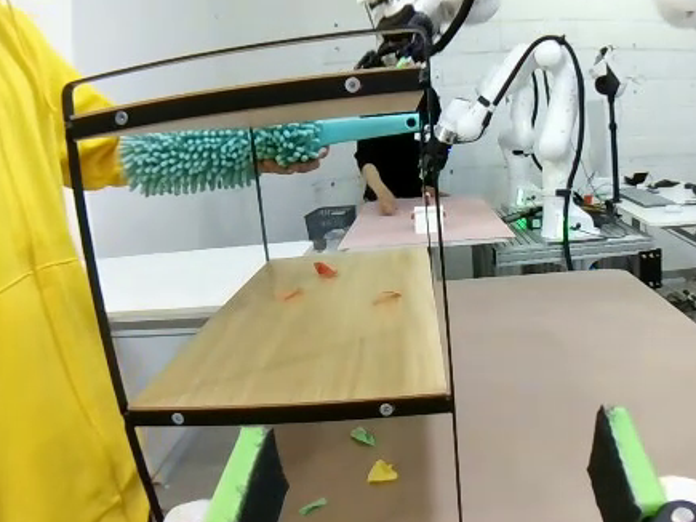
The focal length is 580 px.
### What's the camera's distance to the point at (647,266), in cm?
191.7 cm

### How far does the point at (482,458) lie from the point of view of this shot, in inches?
20.0 in

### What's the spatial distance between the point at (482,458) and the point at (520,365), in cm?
21.4 cm

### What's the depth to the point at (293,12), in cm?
341.4 cm

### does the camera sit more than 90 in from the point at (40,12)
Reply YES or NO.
NO

